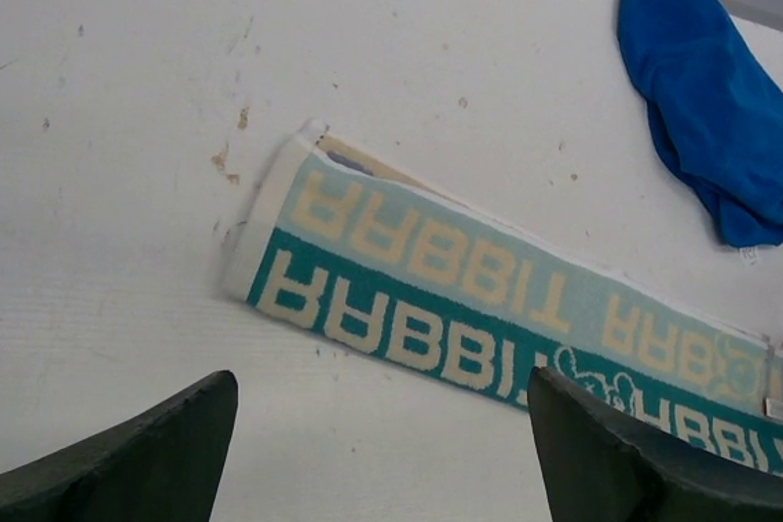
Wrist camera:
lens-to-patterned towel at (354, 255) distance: 34.9 centimeters
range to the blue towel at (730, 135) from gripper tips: 43.7 centimeters
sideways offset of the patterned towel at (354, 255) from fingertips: left: 2.9 centimeters
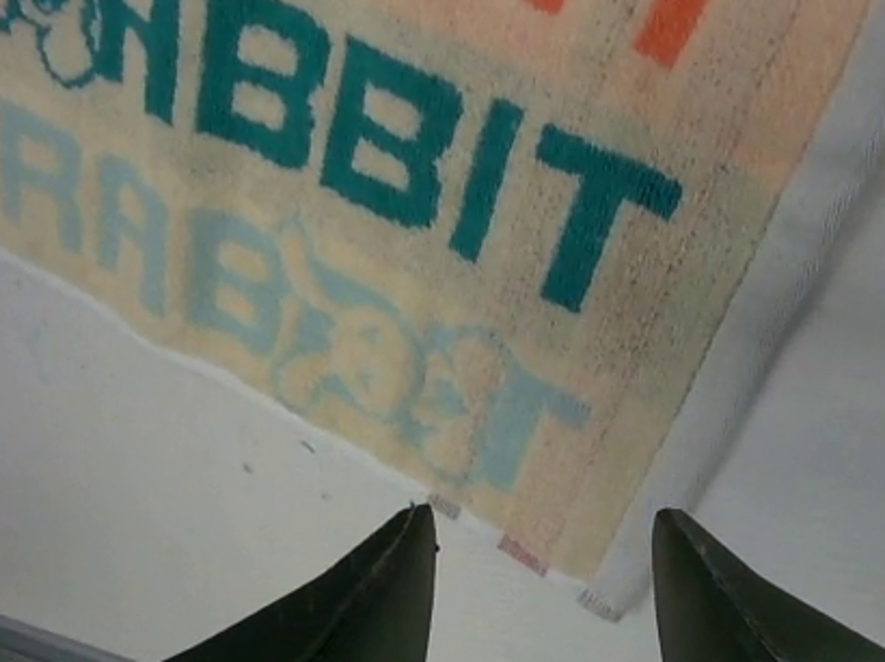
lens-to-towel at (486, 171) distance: 20.6 centimeters
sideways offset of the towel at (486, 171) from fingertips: left: 1.4 centimeters
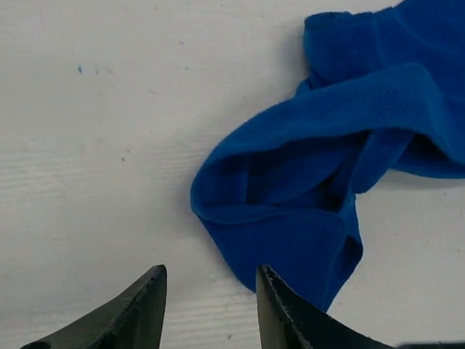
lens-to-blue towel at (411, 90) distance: 19.2 centimeters
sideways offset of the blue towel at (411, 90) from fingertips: right: 10.6 centimeters
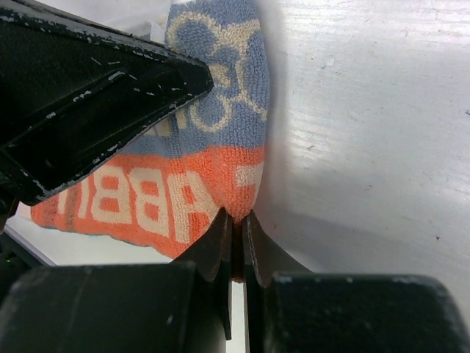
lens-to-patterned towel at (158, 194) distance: 16.7 centimeters
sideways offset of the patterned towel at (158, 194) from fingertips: left: 4.6 centimeters
